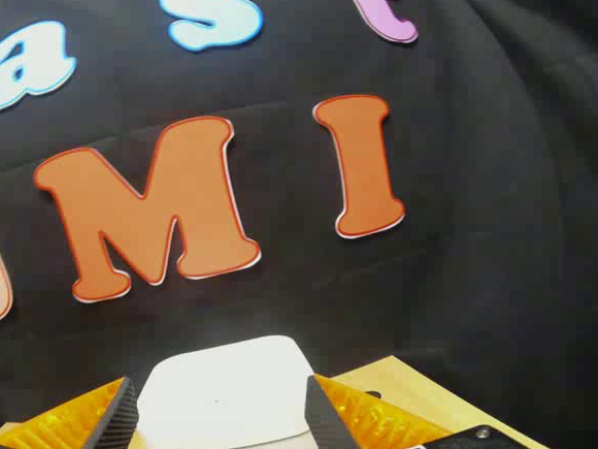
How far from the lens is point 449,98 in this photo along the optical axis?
0.649m

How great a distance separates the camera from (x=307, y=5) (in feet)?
1.744

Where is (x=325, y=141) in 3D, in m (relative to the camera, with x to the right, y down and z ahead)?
(0.051, -0.163, 0.569)

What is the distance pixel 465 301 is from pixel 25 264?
0.896 metres

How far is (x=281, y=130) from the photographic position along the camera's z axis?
1.775ft

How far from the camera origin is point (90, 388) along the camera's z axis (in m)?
0.494

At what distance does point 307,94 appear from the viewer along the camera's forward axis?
0.548 meters

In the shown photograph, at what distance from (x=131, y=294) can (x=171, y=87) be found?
404 mm

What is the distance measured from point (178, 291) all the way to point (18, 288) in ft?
1.003

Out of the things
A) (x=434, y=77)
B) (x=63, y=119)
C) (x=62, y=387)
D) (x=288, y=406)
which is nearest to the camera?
(x=288, y=406)

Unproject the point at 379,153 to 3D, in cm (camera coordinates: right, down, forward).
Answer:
(15.8, -15.0, 60.3)

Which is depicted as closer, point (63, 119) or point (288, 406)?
point (288, 406)

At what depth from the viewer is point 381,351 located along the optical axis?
69.0 cm

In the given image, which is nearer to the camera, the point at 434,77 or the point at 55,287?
the point at 55,287

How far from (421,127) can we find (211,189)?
448 mm

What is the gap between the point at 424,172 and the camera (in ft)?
2.118

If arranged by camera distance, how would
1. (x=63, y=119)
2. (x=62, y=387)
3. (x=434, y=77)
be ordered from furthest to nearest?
(x=434, y=77)
(x=62, y=387)
(x=63, y=119)

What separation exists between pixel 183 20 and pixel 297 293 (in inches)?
23.80

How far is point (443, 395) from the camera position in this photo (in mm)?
527

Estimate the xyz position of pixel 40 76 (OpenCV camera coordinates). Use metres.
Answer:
(-0.430, -0.316, 0.398)

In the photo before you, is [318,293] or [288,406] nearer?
[288,406]

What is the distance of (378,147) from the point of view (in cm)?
60.1

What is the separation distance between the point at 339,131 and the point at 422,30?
0.411 metres
